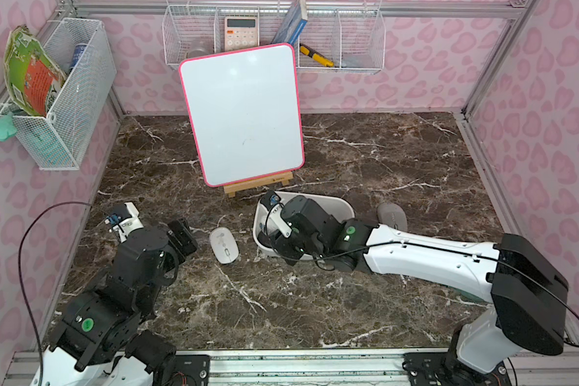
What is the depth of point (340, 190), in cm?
103.8
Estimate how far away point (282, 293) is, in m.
0.856
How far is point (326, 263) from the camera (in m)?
0.897
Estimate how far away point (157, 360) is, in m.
0.645
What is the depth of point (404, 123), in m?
1.196
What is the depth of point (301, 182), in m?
1.056
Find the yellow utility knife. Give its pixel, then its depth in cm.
(318, 57), 99.5 cm
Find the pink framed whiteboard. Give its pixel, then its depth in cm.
(239, 133), 95.6 cm
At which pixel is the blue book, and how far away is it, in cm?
(293, 24), 89.2 cm
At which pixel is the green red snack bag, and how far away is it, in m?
(32, 76), 0.756 m
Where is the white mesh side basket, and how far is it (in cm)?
(61, 140), 74.7 cm
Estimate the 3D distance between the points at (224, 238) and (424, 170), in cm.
61.5
